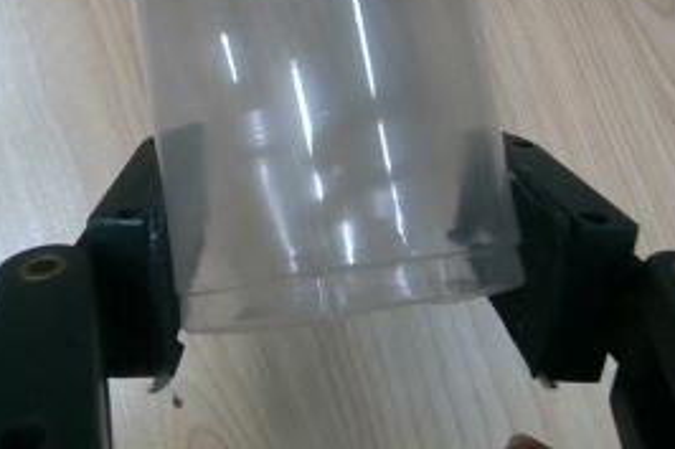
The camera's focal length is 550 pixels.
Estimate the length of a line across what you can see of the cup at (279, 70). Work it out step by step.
Real size ≈ 4.8 cm
Edges: (150, 92), (478, 37)
Apparent size = √((478 - 150)² + (92 - 37)²) = 333 px
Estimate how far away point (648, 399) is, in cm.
6.5
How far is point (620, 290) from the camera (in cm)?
7.2
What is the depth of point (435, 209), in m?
0.074
